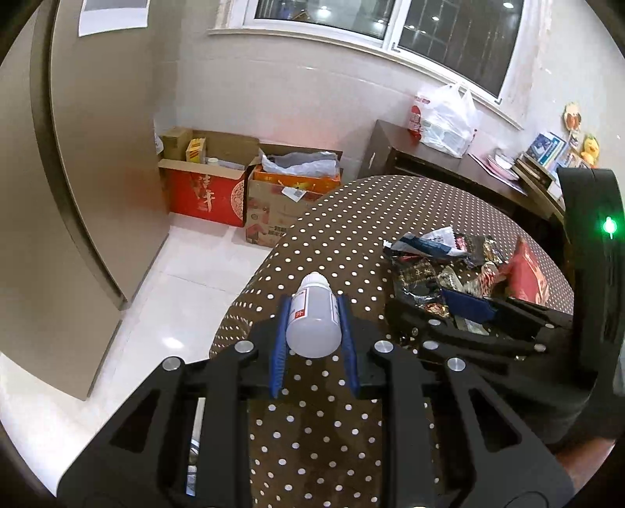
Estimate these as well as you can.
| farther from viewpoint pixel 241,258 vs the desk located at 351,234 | pixel 241,258 |
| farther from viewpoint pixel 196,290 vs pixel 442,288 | pixel 196,290 |
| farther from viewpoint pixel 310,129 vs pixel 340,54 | pixel 310,129 |
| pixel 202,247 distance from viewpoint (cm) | 103.8 |
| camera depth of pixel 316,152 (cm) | 91.8 |
